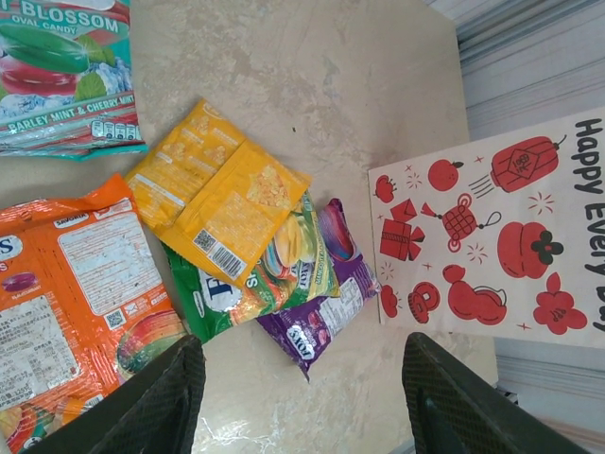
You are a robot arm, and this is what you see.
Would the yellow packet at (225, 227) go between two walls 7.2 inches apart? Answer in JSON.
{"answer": true}
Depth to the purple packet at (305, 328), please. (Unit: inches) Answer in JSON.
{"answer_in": 14.9}
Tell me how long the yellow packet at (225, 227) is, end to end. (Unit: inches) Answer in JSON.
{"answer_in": 4.8}
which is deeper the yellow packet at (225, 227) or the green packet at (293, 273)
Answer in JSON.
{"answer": "green packet"}
